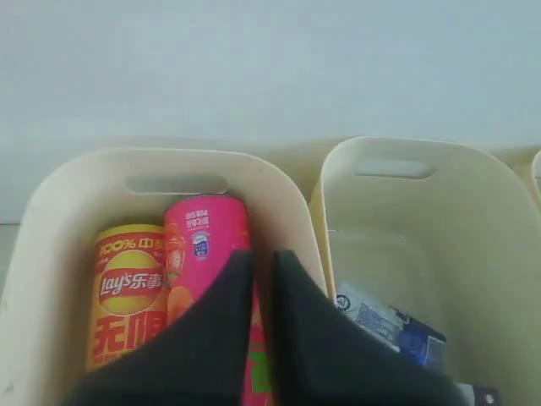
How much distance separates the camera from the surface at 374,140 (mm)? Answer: Looks like 336 millimetres.
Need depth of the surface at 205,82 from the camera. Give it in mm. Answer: Roughly 264 millimetres from the viewpoint.
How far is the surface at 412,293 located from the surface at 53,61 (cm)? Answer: ~36.9 centimetres
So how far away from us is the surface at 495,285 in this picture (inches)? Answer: Approximately 13.5 inches.
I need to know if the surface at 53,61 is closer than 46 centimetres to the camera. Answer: Yep
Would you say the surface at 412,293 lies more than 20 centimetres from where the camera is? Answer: Yep
